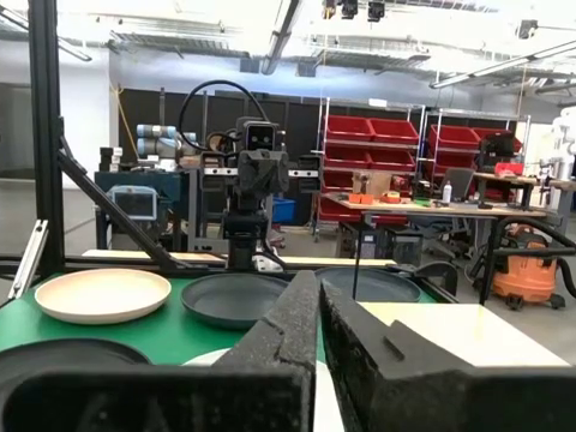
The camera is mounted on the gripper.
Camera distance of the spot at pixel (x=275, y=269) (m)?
The depth is 0.771 m.
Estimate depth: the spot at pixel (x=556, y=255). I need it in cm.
280.0 cm, roughly.
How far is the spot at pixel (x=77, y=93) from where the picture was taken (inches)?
Close to 181.2 in.
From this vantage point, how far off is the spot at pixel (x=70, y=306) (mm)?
Its depth is about 551 mm.
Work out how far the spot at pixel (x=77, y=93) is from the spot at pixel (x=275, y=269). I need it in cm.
Looks like 486.9 cm.
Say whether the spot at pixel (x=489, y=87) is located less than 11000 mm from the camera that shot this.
yes
